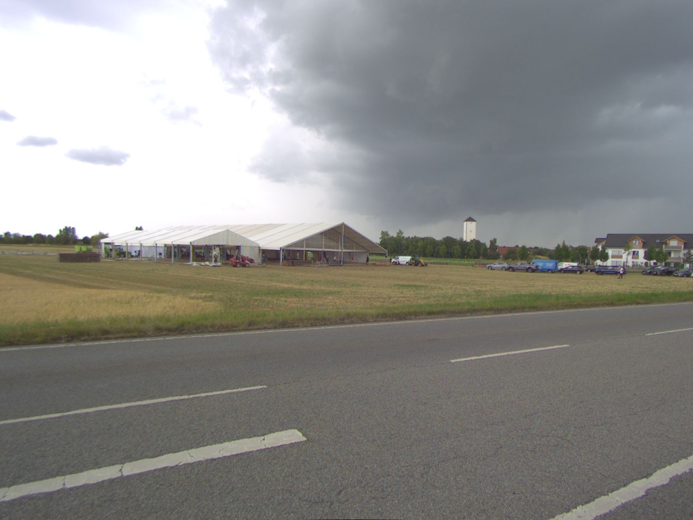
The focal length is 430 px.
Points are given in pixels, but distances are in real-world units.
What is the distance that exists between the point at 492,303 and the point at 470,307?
108 centimetres

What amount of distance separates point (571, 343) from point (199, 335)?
6.98 metres

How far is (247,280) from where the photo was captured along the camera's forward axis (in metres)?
33.4

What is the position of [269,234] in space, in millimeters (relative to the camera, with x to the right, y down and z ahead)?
(-13804, -4467, 76959)

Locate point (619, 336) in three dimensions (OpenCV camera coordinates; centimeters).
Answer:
(575, 154, 884)

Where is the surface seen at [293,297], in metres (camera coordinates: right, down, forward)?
(-2.57, 1.74, 20.85)

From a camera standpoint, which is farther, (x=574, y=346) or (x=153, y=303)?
(x=153, y=303)

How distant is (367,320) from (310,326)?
5.49ft

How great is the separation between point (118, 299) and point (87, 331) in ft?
23.1

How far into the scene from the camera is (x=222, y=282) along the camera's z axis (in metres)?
30.6

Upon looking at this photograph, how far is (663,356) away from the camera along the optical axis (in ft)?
22.3

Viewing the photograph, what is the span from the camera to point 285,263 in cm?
6439

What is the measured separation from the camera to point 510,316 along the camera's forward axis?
11.7 m

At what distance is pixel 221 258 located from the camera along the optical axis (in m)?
66.3

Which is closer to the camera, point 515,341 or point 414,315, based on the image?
point 515,341

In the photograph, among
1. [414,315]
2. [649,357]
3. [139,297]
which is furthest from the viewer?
[139,297]

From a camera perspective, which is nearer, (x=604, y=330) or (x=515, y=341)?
(x=515, y=341)

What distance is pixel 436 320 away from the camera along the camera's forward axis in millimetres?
10728

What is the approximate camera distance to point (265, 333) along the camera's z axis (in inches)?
342

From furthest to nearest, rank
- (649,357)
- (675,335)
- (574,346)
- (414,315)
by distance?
1. (414,315)
2. (675,335)
3. (574,346)
4. (649,357)

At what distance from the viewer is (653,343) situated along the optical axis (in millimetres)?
8017

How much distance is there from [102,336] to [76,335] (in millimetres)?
424

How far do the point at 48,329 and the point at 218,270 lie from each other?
37.4 metres
